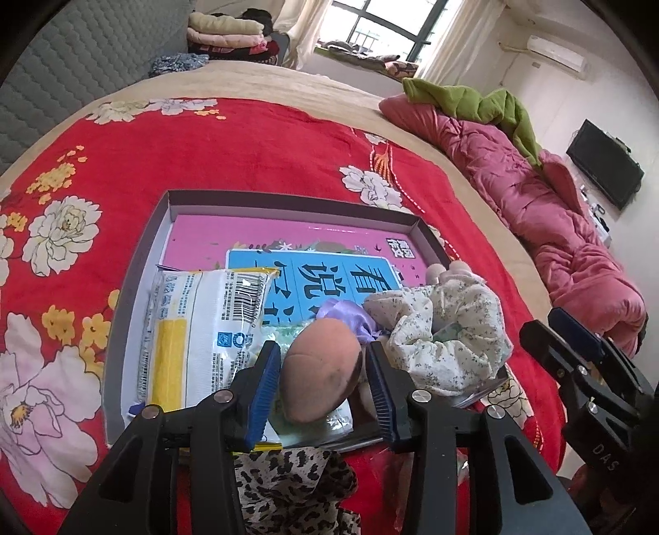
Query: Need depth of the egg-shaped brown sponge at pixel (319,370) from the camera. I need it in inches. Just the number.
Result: 4.1
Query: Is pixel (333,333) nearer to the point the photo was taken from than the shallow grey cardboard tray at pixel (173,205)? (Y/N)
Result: Y.
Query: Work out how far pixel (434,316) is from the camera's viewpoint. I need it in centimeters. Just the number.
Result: 16.9
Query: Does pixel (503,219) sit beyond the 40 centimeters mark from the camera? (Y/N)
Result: Y.
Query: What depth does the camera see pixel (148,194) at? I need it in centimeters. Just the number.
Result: 21.5
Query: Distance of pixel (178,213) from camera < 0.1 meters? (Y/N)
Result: N.
